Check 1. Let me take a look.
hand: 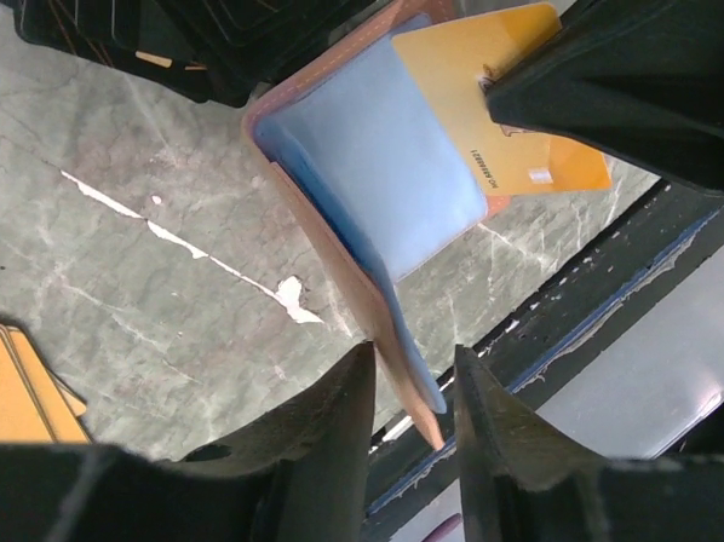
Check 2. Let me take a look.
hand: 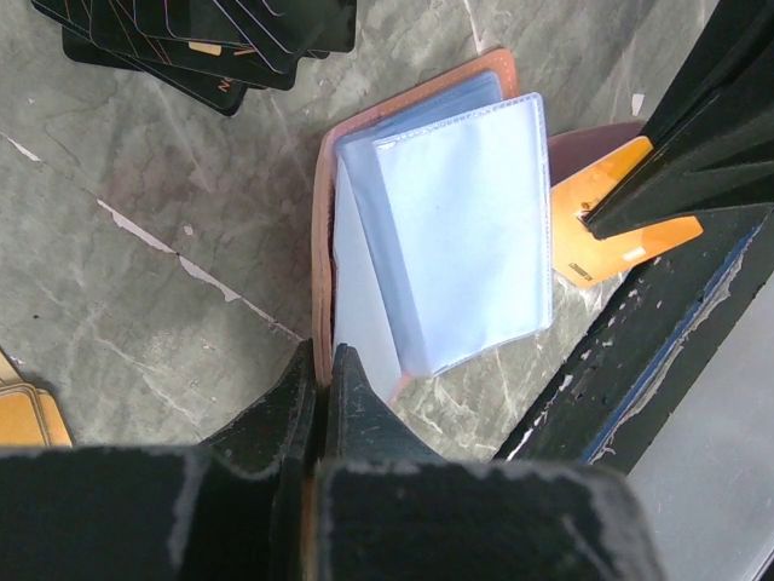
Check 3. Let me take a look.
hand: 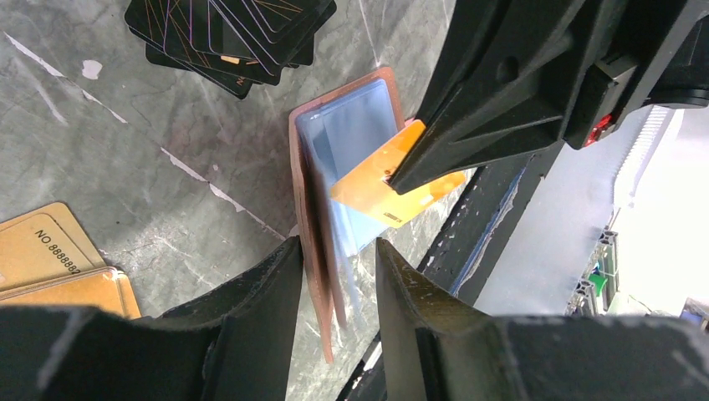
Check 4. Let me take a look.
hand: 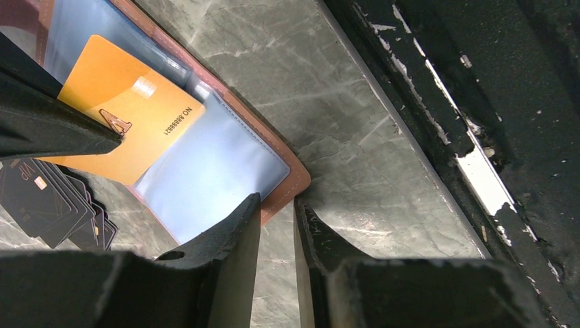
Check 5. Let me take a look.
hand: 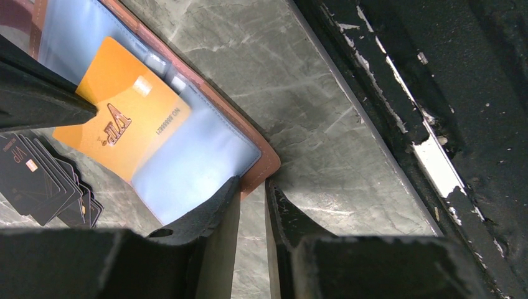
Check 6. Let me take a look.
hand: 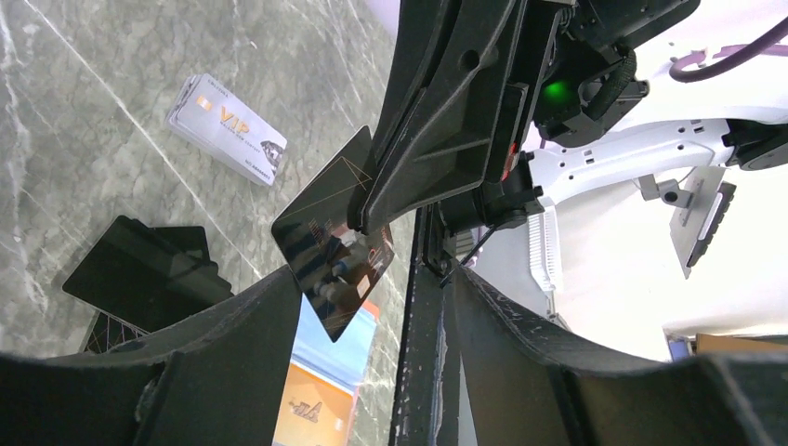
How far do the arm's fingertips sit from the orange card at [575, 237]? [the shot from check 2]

11.3 cm

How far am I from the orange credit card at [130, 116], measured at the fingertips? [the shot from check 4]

8.5 cm

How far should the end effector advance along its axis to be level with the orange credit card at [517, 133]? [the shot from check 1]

8.2 cm

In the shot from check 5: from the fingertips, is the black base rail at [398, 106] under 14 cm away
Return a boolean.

true

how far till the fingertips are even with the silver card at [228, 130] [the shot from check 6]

17.5 cm

